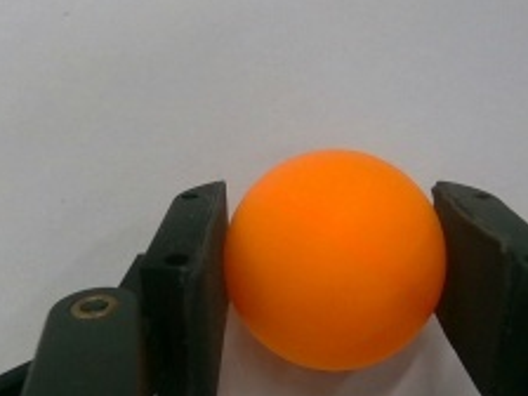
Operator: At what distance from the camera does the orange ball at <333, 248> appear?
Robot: 8 cm
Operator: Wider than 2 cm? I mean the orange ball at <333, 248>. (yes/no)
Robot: yes
